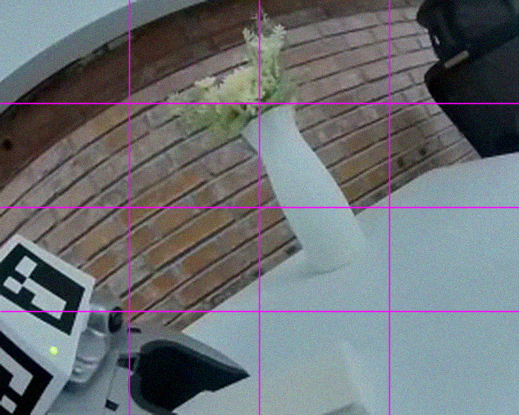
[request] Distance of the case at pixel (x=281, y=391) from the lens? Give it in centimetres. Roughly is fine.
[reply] 17
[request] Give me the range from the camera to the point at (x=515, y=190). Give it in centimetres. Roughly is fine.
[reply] 31
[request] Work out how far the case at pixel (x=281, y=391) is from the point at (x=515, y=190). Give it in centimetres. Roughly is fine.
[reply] 40
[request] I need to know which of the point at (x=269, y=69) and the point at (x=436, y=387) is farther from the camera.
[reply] point at (x=269, y=69)
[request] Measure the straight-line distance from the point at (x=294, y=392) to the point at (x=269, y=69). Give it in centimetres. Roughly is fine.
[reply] 35
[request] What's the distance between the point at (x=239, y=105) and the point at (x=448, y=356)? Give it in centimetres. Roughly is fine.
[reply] 36
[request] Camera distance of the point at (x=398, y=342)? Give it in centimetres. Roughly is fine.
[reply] 18
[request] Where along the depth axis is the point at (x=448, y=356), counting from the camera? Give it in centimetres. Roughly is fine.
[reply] 14
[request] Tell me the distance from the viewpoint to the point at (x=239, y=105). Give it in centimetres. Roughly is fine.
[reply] 39
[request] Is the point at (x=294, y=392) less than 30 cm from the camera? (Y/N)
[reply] Y
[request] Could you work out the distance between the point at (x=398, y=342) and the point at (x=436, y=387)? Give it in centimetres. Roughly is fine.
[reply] 6
